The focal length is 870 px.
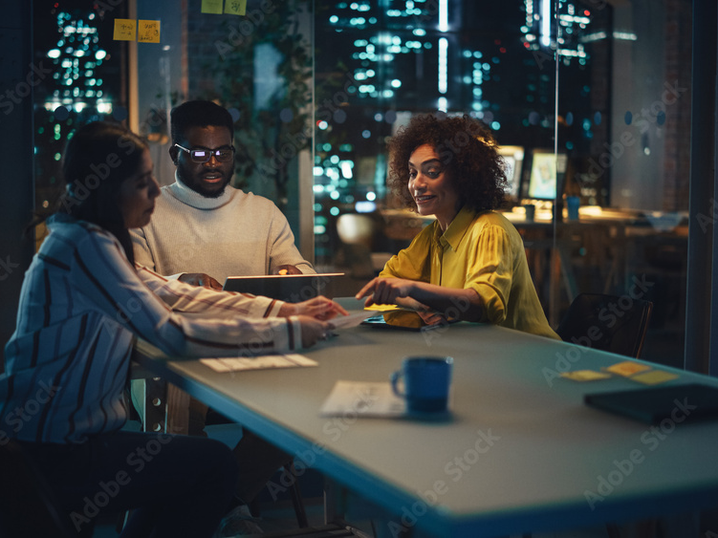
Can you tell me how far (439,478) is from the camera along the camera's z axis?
1.08 metres

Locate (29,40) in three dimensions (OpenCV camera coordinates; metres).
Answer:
(-1.23, -0.85, 3.25)

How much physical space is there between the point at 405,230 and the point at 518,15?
2.19 metres

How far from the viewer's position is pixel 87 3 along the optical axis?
3.58 meters

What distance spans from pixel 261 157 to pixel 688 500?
3.42m

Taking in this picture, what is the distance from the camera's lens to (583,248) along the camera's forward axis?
686 centimetres

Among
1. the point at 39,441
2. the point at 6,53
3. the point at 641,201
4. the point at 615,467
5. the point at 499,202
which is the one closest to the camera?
the point at 615,467

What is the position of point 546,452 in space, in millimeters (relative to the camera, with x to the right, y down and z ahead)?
(258, 252, 1193)

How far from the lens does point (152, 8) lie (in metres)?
3.82

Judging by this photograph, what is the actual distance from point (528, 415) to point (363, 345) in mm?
727

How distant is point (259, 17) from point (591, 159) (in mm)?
3447

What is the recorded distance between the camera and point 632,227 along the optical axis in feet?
22.1

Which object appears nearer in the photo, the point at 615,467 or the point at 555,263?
the point at 615,467

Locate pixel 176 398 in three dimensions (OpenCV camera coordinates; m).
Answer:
(-0.61, 0.43, 2.90)

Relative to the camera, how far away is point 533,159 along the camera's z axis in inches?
275

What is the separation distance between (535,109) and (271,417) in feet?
21.2

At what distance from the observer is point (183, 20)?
3940 mm

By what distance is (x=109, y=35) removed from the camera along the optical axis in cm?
364

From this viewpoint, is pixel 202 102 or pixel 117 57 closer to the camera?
pixel 202 102

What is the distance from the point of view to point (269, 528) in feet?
10.1

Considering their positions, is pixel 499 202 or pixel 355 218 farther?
pixel 355 218

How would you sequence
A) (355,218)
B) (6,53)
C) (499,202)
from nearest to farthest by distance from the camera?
(499,202)
(6,53)
(355,218)

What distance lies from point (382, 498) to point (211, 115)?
212 cm
